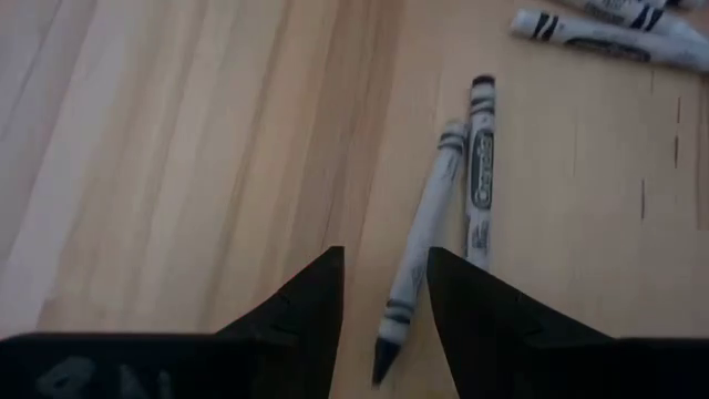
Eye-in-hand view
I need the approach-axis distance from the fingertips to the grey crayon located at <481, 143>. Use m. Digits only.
0.027

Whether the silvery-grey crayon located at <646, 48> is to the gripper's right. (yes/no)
Yes.

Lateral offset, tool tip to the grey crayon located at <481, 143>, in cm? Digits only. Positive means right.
+3.3

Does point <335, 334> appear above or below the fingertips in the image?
Below.

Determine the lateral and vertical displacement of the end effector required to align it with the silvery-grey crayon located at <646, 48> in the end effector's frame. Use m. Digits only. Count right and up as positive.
+0.092, +0.064

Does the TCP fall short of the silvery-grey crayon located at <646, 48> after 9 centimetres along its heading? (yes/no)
No.

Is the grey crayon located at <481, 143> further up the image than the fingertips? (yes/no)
Yes.

